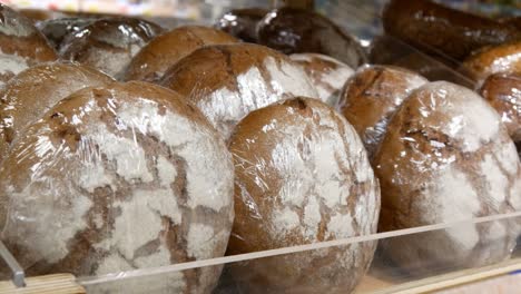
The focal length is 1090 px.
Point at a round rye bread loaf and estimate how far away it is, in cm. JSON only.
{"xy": [236, 81], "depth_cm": 144.3}
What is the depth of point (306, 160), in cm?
131.7
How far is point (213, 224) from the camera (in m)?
1.225
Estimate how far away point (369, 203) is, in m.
1.377
